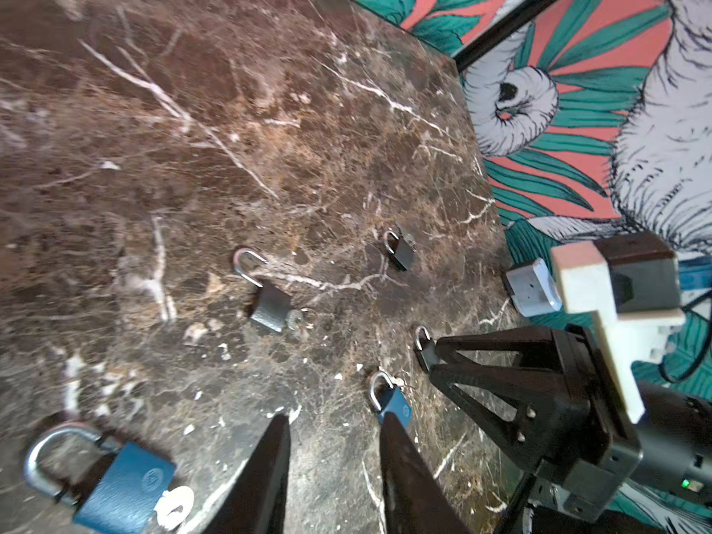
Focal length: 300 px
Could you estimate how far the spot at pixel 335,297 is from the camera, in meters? 0.304 meters.
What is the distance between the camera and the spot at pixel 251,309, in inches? 9.5 inches.
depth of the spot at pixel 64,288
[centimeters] 16.3 centimeters.
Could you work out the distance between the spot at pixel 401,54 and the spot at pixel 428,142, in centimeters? 14.5 centimeters.
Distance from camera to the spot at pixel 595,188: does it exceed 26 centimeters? Yes.
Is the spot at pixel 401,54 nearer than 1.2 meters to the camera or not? Yes.
